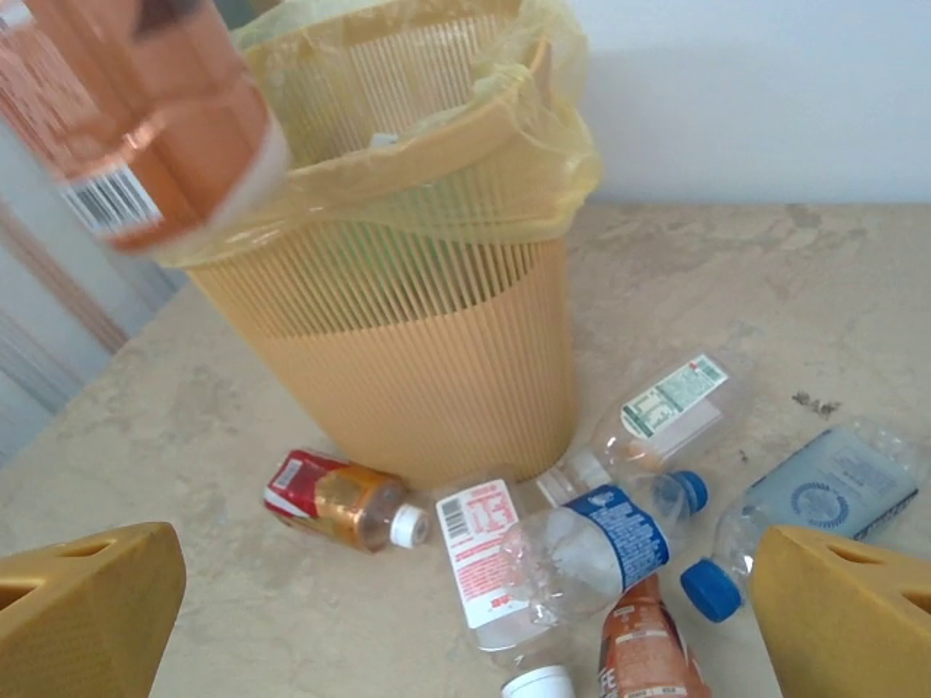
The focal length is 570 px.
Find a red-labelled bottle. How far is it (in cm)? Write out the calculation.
Position in the image: (332, 498)
Endpoints: (273, 478), (426, 529)
Size in pixels = sqrt((426 - 273)^2 + (529 - 478)^2) = 161 px
Real size: about 12.6 cm
Depth = focal length * real size / size in pixels = 570 * 12.6 / 161 = 44.6 cm
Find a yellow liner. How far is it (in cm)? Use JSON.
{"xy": [437, 131], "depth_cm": 23.3}
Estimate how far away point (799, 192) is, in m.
0.61
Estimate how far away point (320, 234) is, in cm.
27.1
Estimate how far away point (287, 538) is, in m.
0.48
